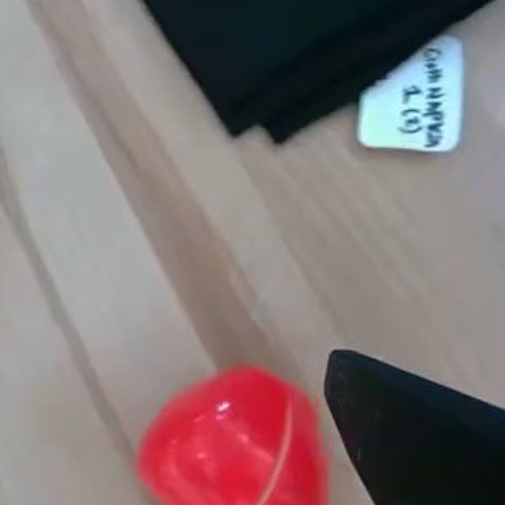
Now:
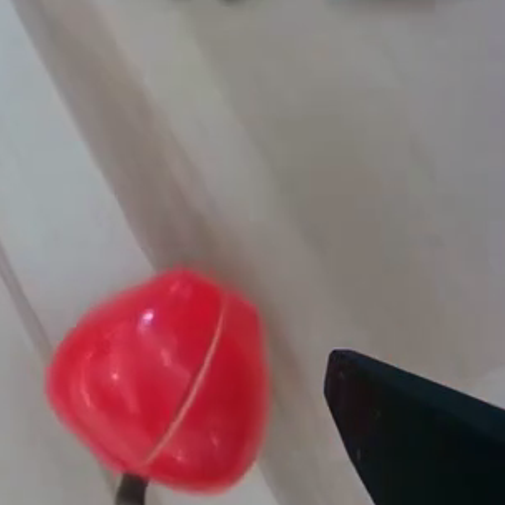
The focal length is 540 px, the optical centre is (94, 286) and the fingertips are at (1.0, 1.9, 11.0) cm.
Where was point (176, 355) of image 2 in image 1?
[253, 441]
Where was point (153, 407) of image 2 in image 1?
[238, 486]
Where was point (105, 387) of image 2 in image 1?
[193, 468]
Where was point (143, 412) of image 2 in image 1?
[228, 489]
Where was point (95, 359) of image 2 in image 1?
[181, 444]
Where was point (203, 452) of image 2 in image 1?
out of view
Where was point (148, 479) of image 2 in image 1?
out of view
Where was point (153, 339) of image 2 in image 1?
[232, 427]
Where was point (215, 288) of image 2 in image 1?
[280, 386]
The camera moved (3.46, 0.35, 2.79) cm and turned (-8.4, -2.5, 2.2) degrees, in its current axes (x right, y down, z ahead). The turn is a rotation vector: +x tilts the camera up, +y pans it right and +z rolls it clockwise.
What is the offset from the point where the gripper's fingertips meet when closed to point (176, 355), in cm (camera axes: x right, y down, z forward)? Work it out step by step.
Match in image 1: (253, 441)
Lens distortion: small
Corrected for the turn = (253, 441) rotated by (8.4, 2.5, -2.2) degrees = (278, 353)
Parallax in x = 278 - 176 = 102 px
Pixels from centre = 278 - 94 = 184 px
Depth = (focal length × move right - pixels from centre × move ahead) / parallax = (540 × 3.46 - 184 × 2.79) / 102 = (1868.4 - 513.36) / 102 = 1355.04 / 102 = 13.3 cm
Right of the camera = (x - centre x) × depth / focal length = (176 - 94) × 13.3 / 540 = 2.0 cm
Down from the camera = (y - centre y) × depth / focal length = (355 - 286) × 13.3 / 540 = 1.7 cm
From the fingertips = (right, down, depth) - fingertips = (2.0, 1.7, 13.3) - (1.0, 1.9, 11.0) = (1.0, -0.2, 2.3) cm
Is that point where the fingertips would close? no
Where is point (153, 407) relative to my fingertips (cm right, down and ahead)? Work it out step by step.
Match in image 1: (238, 486)
Lens distortion: small
Corrected for the turn = (238, 486) rotated by (8.4, 2.5, -2.2) degrees = (263, 396)
Parallax in x = 263 - 153 = 110 px
Pixels from centre = 263 - 94 = 169 px
Depth = (focal length × move right - pixels from centre × move ahead) / parallax = (540 × 3.46 - 169 × 2.79) / 110 = (1868.4 - 471.51) / 110 = 1396.89 / 110 = 12.7 cm
Right of the camera = (x - centre x) × depth / focal length = (153 - 94) × 12.7 / 540 = 1.4 cm
Down from the camera = (y - centre y) × depth / focal length = (407 - 286) × 12.7 / 540 = 2.8 cm
From the fingertips = (right, down, depth) - fingertips = (1.4, 2.8, 12.7) - (1.0, 1.9, 11.0) = (0.4, 0.9, 1.7) cm
Is that point where the fingertips would close? maybe
